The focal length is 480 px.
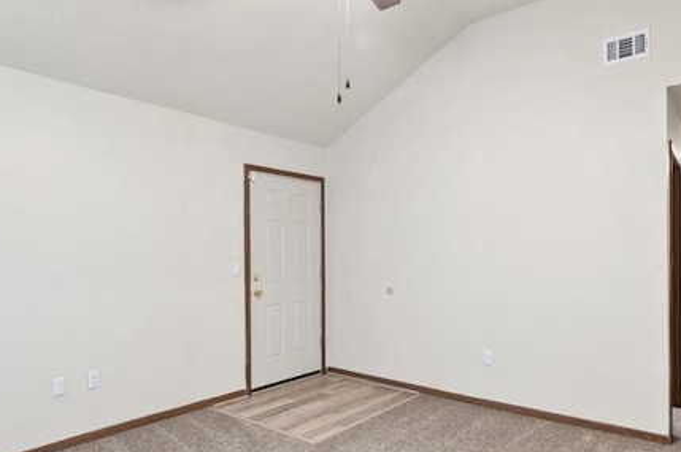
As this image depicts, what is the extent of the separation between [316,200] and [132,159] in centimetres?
190

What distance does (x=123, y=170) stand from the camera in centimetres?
365

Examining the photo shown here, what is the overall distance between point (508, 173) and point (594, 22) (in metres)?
1.19

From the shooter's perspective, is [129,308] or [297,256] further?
[297,256]

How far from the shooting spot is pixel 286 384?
15.1 feet

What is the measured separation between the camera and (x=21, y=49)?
10.1ft

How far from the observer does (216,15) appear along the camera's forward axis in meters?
3.26

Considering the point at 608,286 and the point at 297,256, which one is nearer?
the point at 608,286

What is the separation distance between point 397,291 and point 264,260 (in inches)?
50.8

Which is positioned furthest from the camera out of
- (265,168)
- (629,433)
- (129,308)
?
(265,168)

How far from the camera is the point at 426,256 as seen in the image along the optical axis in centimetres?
427

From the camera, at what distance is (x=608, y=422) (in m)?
3.11

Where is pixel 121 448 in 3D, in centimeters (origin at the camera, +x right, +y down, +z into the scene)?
(-143, 147, 318)

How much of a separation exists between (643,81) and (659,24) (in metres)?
0.36

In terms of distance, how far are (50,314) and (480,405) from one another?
3.21 metres

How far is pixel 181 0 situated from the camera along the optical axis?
10.1 ft

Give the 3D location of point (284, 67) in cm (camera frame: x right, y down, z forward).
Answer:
(-42, -124, 393)

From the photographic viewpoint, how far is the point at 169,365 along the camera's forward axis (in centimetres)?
380

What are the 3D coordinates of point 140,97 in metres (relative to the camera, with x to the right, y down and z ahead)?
(-1.45, -0.93, 3.73)

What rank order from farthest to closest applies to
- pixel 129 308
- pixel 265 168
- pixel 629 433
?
pixel 265 168
pixel 129 308
pixel 629 433

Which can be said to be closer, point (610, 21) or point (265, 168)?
point (610, 21)

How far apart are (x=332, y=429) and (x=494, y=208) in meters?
2.13

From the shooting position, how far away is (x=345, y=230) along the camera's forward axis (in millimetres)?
4979
